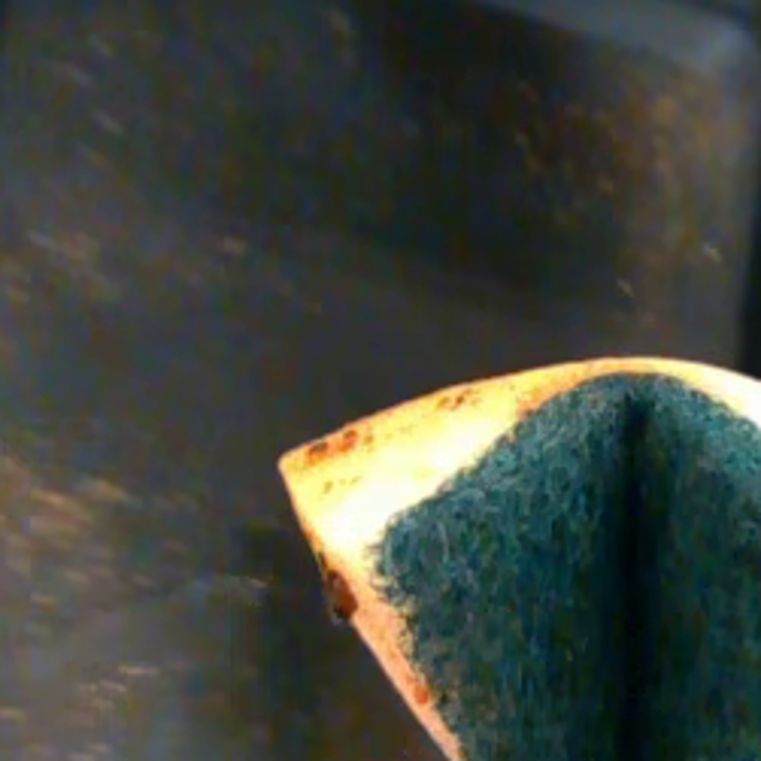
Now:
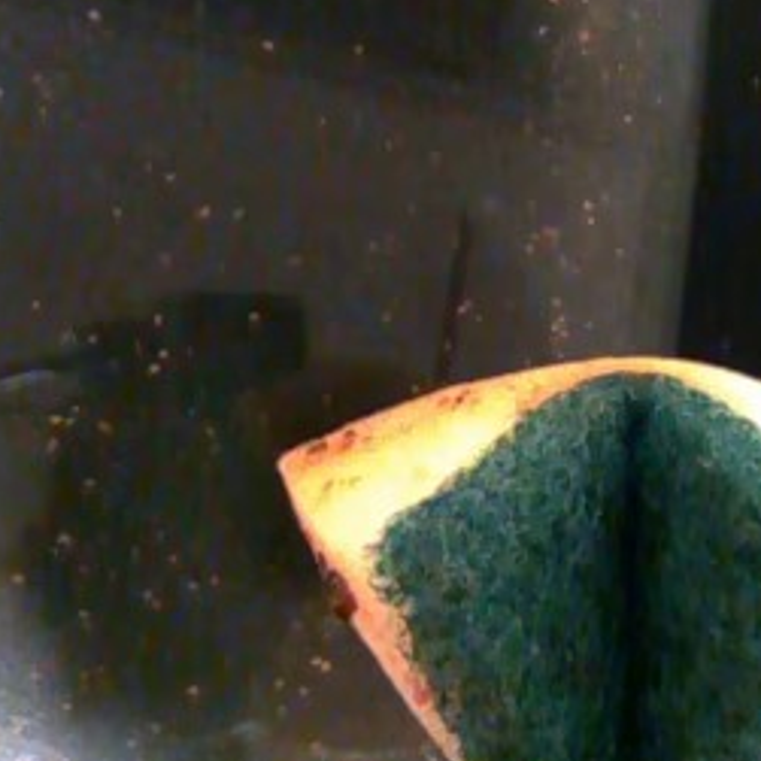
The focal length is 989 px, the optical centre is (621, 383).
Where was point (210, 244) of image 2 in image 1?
hidden
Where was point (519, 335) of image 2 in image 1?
hidden
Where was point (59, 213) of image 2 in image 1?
[275, 437]
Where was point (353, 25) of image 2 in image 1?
[483, 311]
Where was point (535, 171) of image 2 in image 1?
hidden
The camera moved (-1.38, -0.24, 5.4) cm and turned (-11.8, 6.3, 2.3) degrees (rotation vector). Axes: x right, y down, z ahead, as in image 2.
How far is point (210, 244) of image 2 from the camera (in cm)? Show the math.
Same point in image 1: hidden, so can't triangulate
Depth ≈ 14.8 cm
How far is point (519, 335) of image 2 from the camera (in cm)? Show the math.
Same point in image 1: hidden, so can't triangulate
Depth ≈ 16.7 cm
